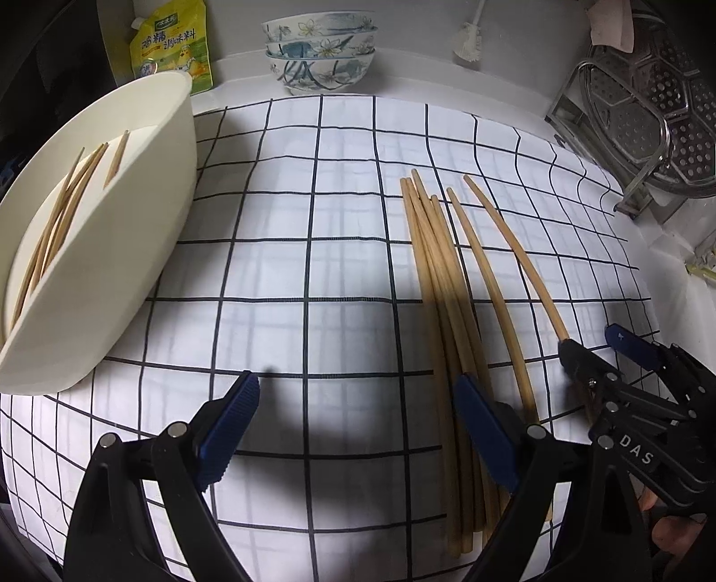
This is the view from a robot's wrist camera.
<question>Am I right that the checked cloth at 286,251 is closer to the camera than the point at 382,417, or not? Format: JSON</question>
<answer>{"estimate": false}</answer>
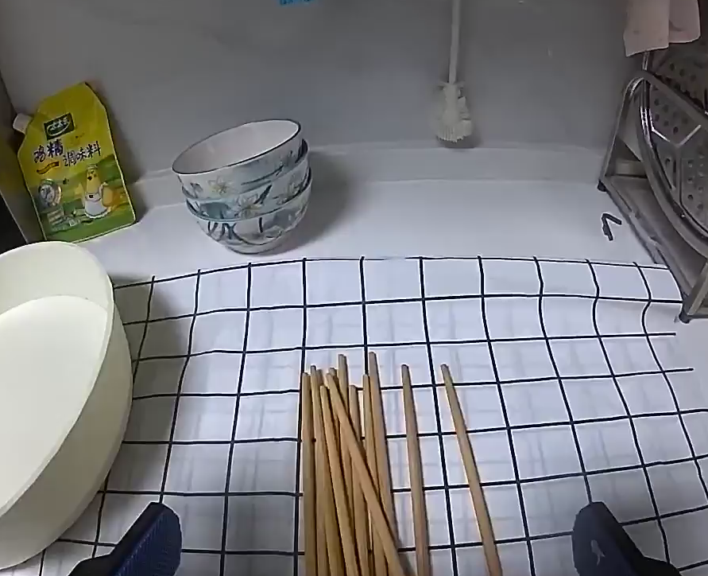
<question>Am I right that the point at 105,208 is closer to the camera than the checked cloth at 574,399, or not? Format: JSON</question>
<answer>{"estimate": false}</answer>
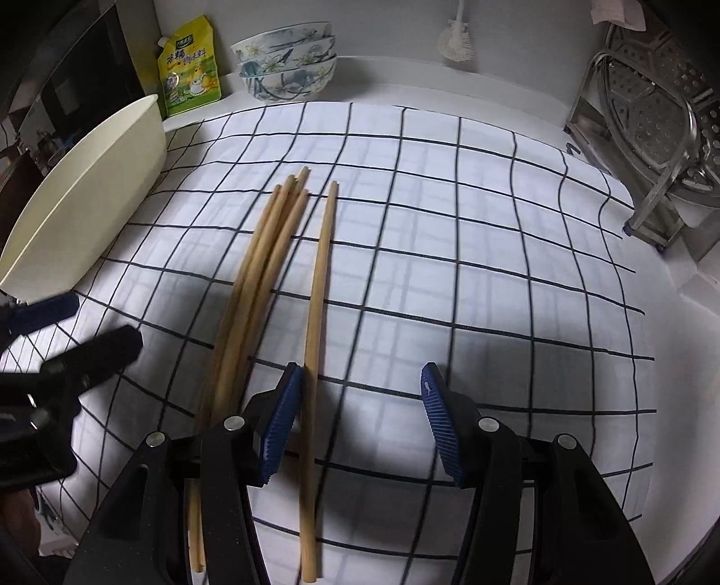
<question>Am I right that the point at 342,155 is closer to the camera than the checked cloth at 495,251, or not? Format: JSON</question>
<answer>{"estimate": false}</answer>
